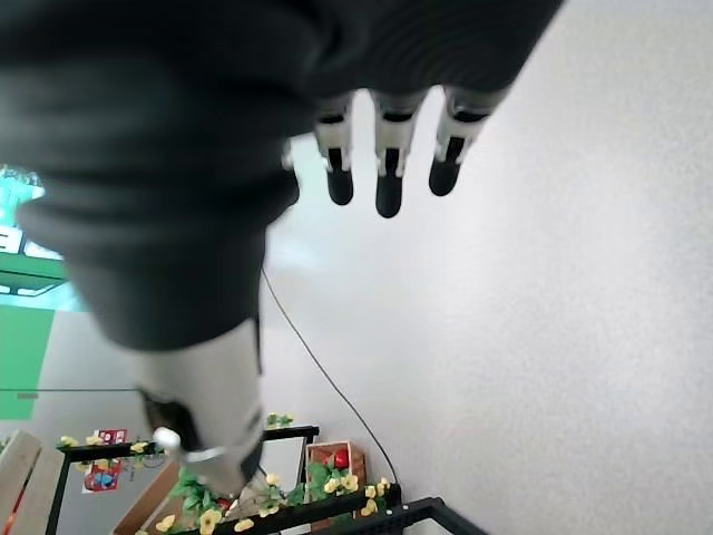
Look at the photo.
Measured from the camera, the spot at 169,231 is 67mm away.
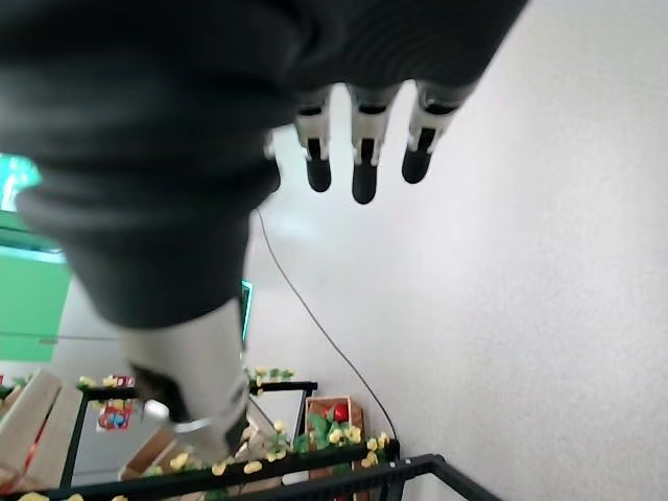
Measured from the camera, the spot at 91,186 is 63mm away.
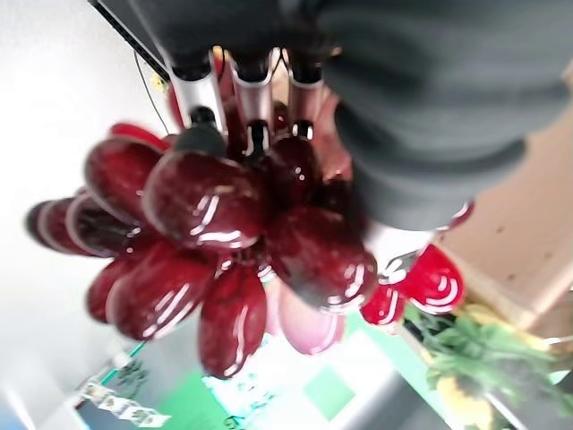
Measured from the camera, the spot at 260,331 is 97mm away.
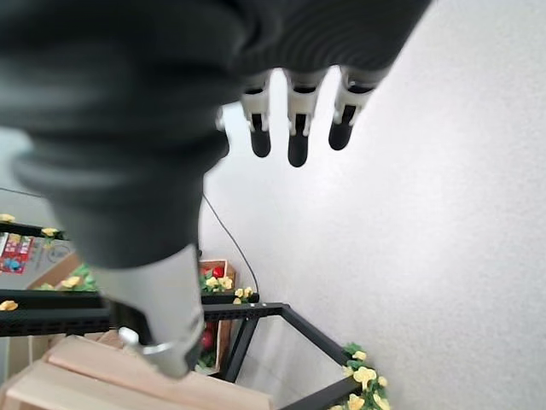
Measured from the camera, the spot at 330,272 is 831mm away.
